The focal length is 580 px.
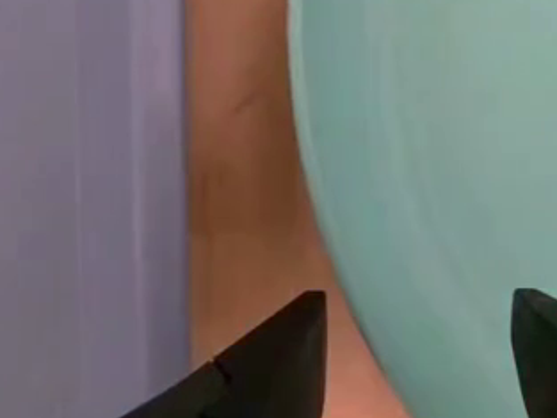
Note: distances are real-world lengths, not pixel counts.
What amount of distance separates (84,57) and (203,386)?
8.1 centimetres

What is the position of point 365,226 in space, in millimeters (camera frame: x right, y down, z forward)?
(20, 4, 126)

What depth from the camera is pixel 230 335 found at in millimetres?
130

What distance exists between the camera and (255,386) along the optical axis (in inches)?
2.64

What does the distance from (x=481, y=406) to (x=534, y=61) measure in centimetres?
8.4

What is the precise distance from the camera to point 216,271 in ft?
0.424

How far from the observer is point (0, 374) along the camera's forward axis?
0.407 ft

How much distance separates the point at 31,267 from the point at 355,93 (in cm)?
7.6

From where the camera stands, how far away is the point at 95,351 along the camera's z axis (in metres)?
0.125

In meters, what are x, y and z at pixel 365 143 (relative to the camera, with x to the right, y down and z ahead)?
(0.020, -0.015, 0.127)

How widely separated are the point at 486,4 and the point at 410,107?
32 mm

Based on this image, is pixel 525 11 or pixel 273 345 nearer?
pixel 273 345

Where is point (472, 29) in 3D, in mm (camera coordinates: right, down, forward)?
(46, -43, 131)

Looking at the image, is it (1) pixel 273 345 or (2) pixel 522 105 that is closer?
(1) pixel 273 345

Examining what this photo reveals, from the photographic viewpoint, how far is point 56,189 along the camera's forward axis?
12.4 centimetres

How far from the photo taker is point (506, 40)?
13.2cm

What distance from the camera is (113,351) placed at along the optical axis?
122 millimetres

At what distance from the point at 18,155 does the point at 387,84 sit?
7.8cm

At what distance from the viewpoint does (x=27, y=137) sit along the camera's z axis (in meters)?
0.123

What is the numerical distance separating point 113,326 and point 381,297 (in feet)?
0.185

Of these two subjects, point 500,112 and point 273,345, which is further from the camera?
point 500,112
